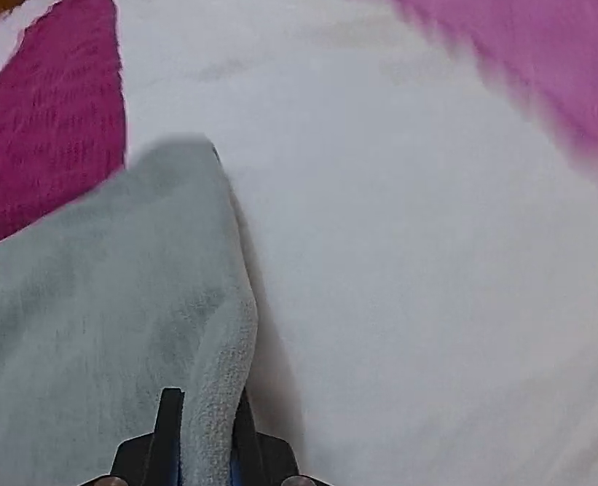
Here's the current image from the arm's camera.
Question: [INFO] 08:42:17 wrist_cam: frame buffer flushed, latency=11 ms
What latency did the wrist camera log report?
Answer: 11 ms

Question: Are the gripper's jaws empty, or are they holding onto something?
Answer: Holding some fabric

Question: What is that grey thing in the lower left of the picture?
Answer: A grey cloth

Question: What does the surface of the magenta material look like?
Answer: It has a crinkled, ribbed-looking texture.

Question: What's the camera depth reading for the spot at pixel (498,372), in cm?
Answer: 15.6 centimetres

